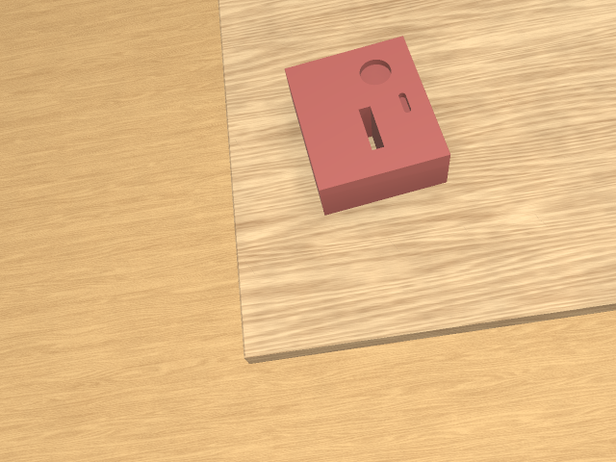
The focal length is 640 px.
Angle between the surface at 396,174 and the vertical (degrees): 1
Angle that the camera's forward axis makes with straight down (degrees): 26
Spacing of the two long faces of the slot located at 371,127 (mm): 13
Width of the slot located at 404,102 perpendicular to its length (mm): 8
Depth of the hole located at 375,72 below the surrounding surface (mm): 8
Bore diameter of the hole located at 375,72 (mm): 34
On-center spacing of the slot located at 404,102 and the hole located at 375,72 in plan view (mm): 52
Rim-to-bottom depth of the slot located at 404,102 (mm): 8
